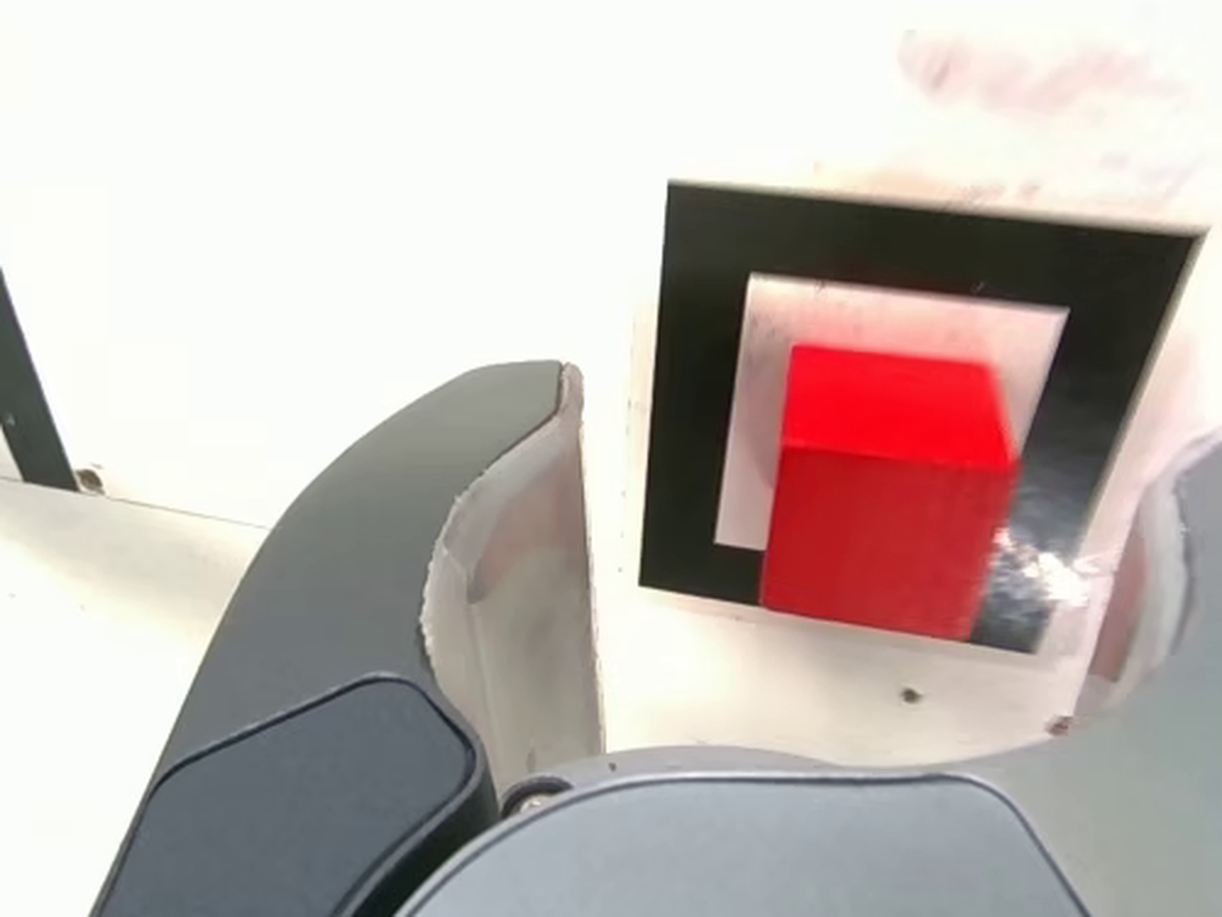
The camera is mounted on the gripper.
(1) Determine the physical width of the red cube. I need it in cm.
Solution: About 4.1 cm
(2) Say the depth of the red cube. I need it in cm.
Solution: About 17.0 cm
